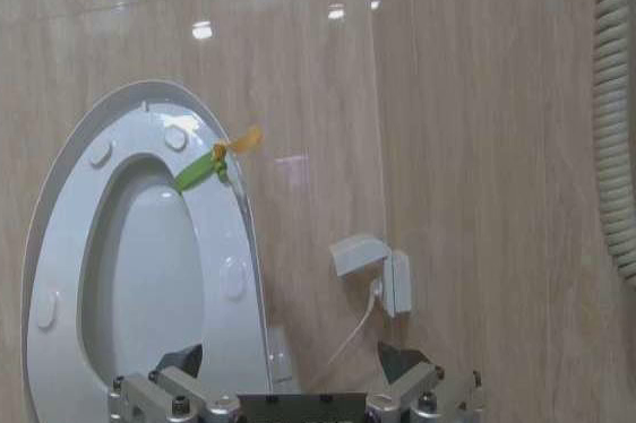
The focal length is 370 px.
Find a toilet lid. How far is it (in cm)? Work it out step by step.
Location: (142, 270)
Opposite edges: (23, 278), (255, 249)
Size in pixels = sqrt((255 - 23)^2 + (278 - 249)^2) = 234 px
Actual size: about 38.1 cm
Distance = focal length * actual size / size in pixels = 370 * 38.1 / 234 = 60.2 cm
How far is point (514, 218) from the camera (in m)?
0.413
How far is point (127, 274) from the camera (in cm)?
63.6
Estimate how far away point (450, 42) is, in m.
0.523
